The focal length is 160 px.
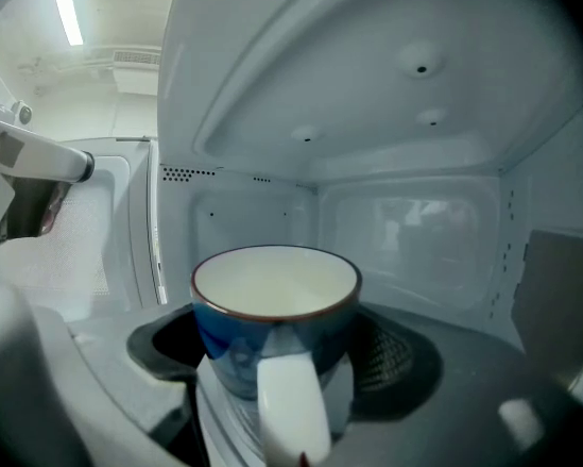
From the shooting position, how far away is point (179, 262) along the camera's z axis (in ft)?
0.58

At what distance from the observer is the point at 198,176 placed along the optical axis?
17.4 centimetres

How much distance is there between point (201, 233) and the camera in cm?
19.4

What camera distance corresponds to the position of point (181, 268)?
0.18 m

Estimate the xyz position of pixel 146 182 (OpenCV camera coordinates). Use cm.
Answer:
(-16.4, -5.6, 13.4)

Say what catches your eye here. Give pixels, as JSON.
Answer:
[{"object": "blue cup", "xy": [276, 287]}, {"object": "open microwave", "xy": [415, 111]}]

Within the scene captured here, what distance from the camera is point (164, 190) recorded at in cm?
14.7

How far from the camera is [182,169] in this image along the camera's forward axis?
15.9 cm

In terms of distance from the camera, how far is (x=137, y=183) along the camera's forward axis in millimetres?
128

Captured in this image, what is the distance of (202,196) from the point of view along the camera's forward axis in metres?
0.19
